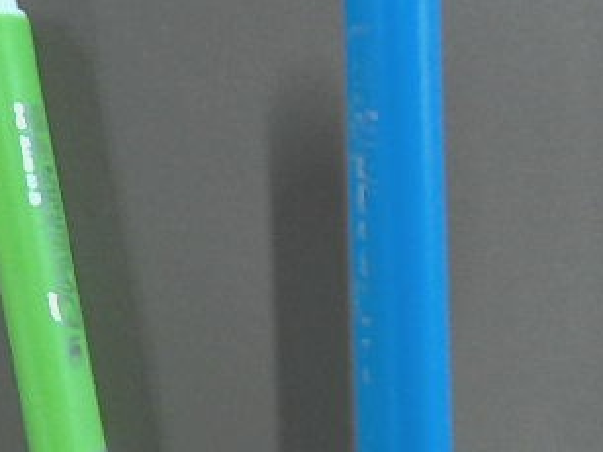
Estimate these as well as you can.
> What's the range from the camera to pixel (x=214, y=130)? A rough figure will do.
0.19 meters.
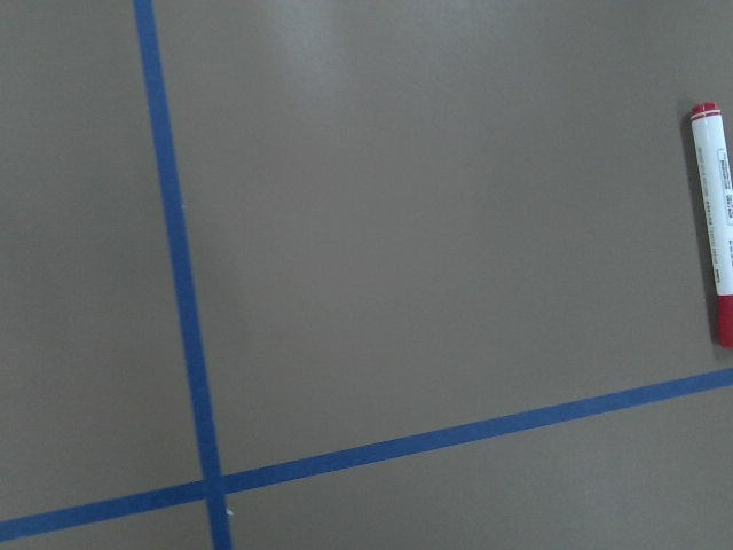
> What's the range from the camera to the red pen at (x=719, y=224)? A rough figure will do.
0.31 meters.
